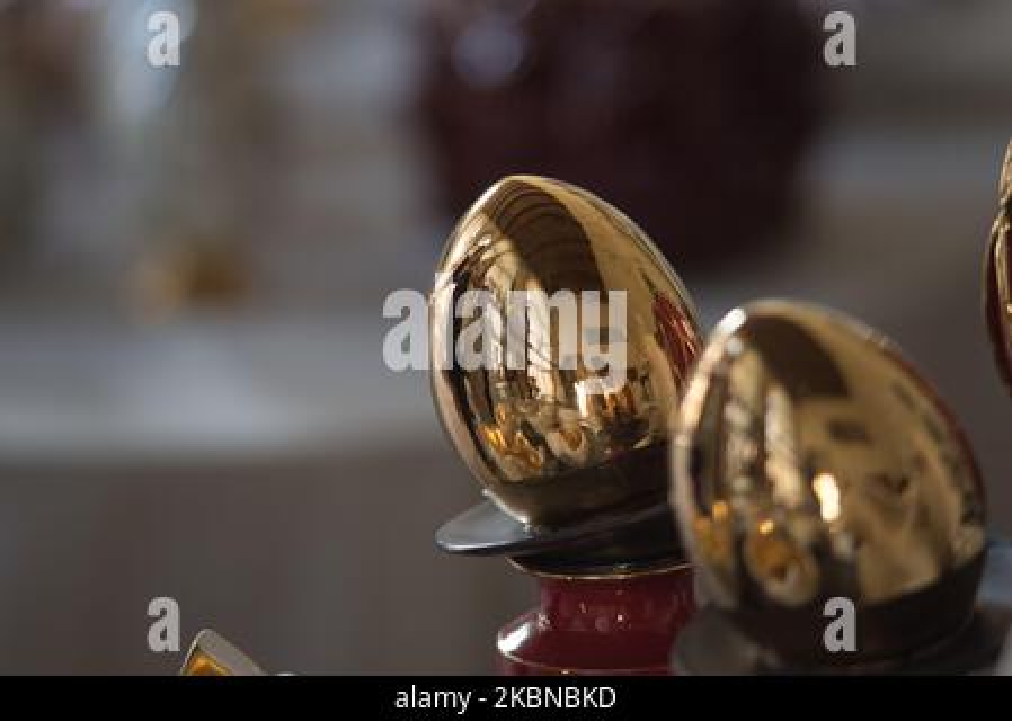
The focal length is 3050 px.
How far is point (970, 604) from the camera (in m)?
0.70
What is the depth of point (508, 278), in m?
0.79
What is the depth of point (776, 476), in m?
0.69
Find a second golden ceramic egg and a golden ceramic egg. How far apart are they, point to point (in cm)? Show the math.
Second golden ceramic egg: pixel (557, 388), depth ≈ 78.4 cm
Golden ceramic egg: pixel (826, 487), depth ≈ 68.2 cm
Gap in the image plane ≈ 6.2 cm
Depth gap = 78.4 - 68.2 = 10.2 cm
Straight-line distance = √(gap in the image plane² + depth gap²) = √(6.2² + 10.2²) = 11.9 cm
